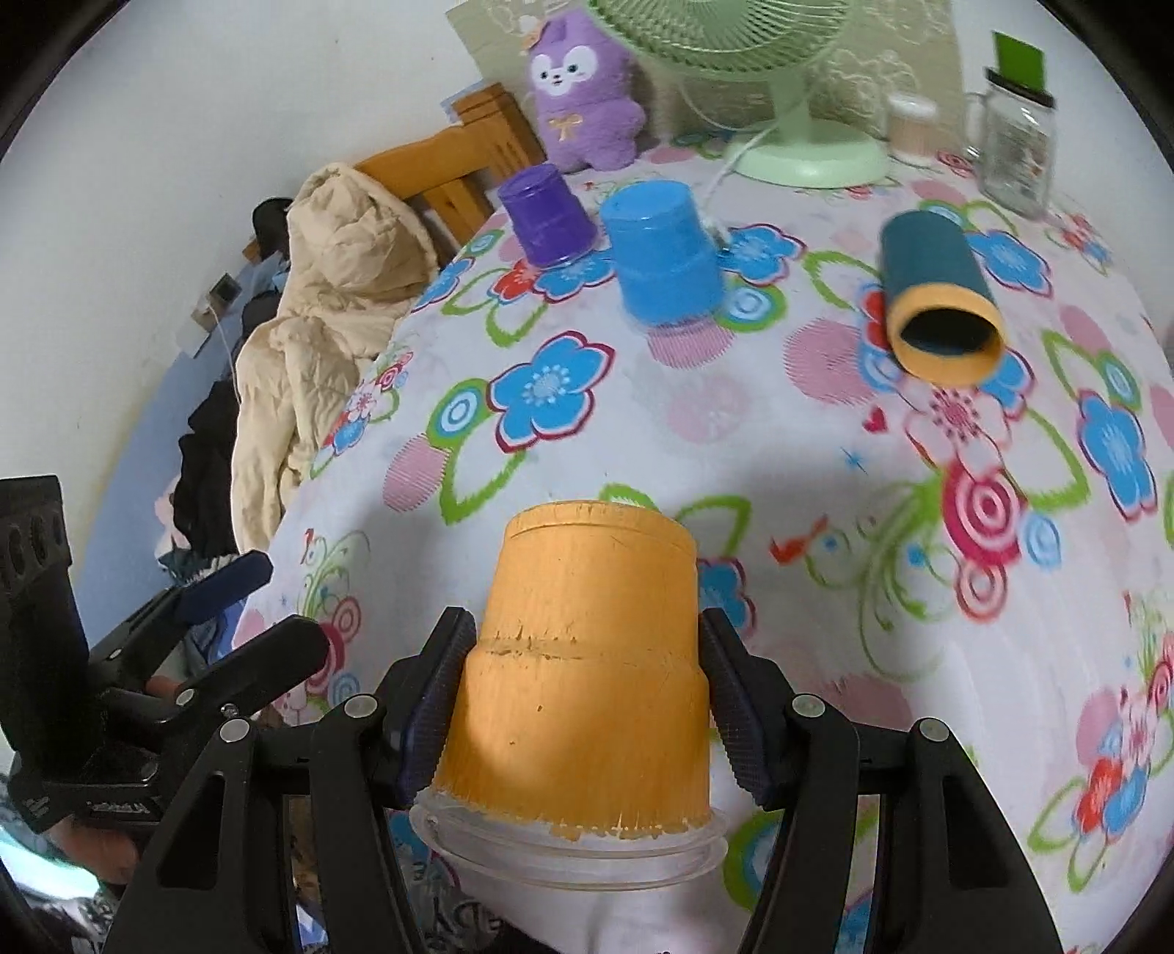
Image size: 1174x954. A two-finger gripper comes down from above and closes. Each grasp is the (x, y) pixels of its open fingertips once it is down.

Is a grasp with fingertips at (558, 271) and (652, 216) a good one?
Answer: No

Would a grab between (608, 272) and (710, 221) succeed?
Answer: Yes

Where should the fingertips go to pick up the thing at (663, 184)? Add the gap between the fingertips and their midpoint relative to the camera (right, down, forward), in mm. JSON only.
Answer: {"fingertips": [[596, 263], [723, 230]], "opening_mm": 78, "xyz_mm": [44, -148, 228]}

